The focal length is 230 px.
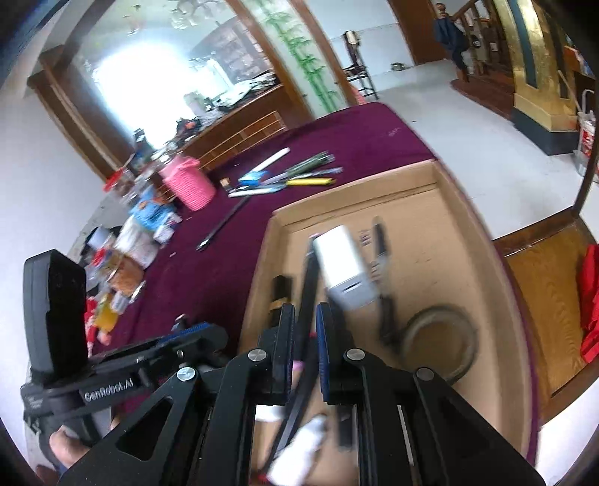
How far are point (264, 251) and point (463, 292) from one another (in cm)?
20.1

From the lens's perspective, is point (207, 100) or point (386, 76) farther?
point (386, 76)

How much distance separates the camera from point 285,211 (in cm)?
27.7

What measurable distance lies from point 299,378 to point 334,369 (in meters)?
0.11

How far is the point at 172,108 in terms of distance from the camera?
1061 millimetres

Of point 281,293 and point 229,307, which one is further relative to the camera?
point 229,307

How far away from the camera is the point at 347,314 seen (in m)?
0.19

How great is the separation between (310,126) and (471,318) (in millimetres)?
528

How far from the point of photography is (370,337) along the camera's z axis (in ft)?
0.55

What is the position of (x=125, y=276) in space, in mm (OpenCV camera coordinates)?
(-409, 55, 423)

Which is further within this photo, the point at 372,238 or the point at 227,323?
the point at 227,323

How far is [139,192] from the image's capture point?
1.531 feet

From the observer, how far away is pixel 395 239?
211 mm

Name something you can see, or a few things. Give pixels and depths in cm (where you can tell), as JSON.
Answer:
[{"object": "wooden chair", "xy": [550, 298]}, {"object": "tape ring", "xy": [441, 342]}, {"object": "gold band", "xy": [277, 304]}, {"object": "shallow cardboard tray", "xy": [483, 239], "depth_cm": 12.8}, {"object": "pink knit cup", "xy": [188, 181], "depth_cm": 46.1}, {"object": "white charger block", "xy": [342, 261], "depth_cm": 17.2}]

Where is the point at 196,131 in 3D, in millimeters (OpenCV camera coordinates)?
(-569, -661, 1037)

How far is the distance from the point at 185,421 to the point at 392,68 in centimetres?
486.0

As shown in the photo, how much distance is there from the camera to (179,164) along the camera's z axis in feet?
1.43

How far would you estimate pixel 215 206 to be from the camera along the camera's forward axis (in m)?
0.48
